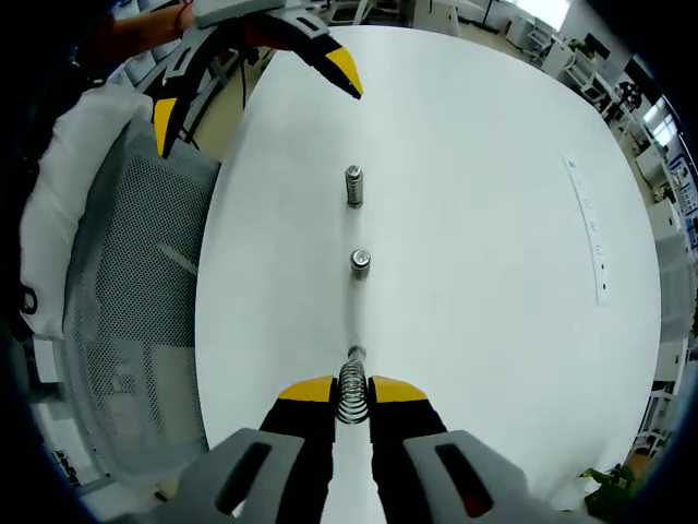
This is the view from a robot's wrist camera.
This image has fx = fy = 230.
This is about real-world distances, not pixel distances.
measured distance the point at (260, 223) to the point at (230, 254) = 5 cm
the point at (230, 254) depth (from camera) = 24 cm
distant one of the point at (450, 204), the point at (408, 371) = The point at (450, 204)
